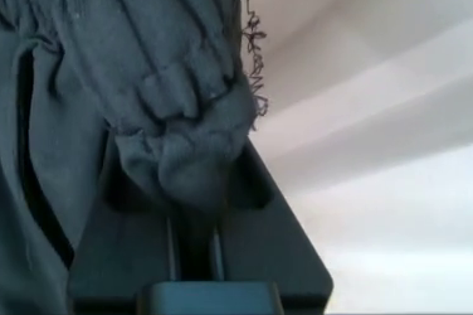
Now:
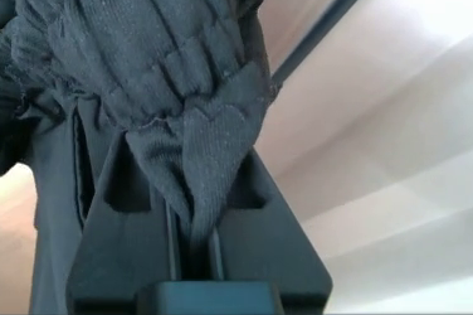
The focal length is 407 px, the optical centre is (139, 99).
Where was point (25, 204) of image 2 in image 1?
out of view
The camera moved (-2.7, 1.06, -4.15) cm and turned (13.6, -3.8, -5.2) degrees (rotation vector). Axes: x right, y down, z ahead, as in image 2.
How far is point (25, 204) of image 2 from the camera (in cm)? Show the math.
Same point in image 1: out of view, so can't triangulate
Depth ≈ 118.6 cm
